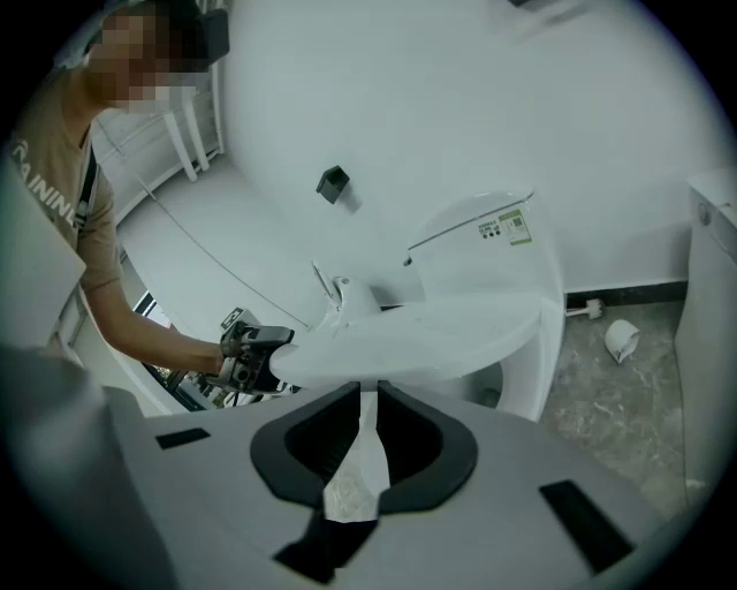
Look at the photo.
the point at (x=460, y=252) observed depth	16.2 in
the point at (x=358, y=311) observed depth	44.5 in
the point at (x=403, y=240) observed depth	36.3 in
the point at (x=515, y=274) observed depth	12.8 in
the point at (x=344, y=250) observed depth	54.0 in
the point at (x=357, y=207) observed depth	37.2 in
